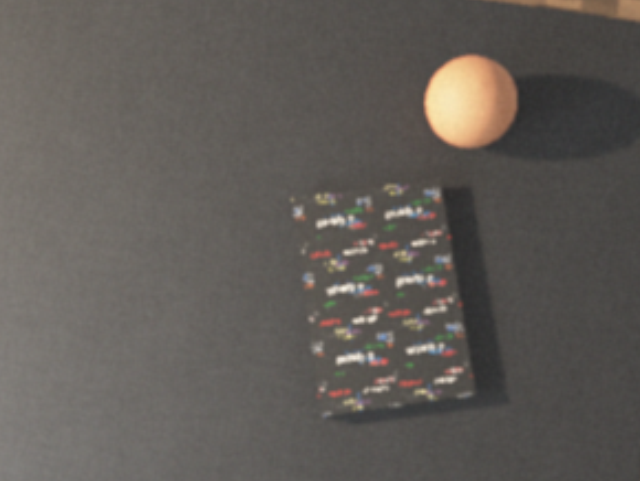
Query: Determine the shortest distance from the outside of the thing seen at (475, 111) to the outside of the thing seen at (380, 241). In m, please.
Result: 0.029 meters.
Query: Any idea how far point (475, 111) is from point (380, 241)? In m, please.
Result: 0.121 meters.
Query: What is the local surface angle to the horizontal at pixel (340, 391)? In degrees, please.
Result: 0 deg.
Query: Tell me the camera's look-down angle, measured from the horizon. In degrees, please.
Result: 77 deg.
